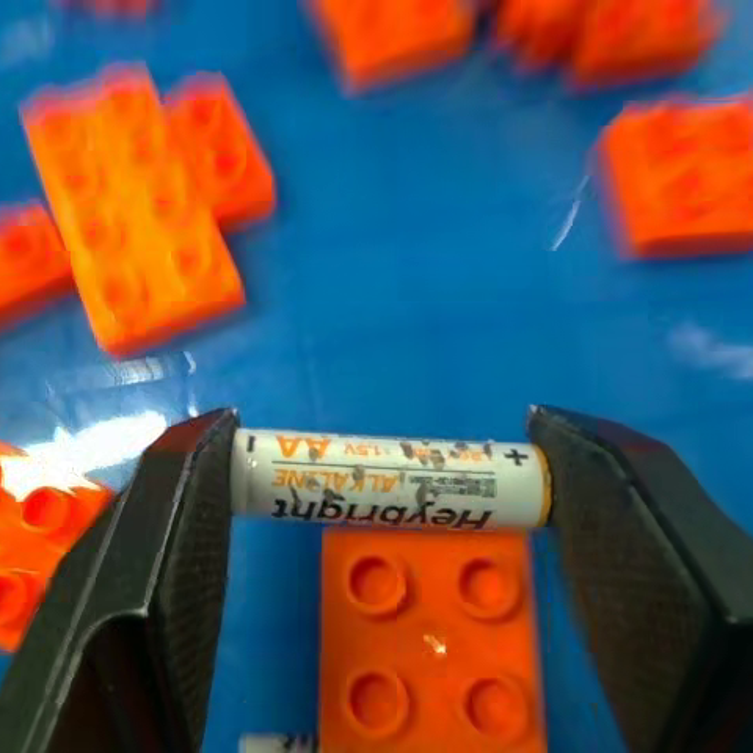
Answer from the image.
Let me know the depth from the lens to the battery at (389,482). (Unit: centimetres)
9.3 centimeters
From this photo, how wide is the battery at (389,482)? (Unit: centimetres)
1.3 centimeters
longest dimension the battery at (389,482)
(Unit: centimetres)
4.9 centimeters
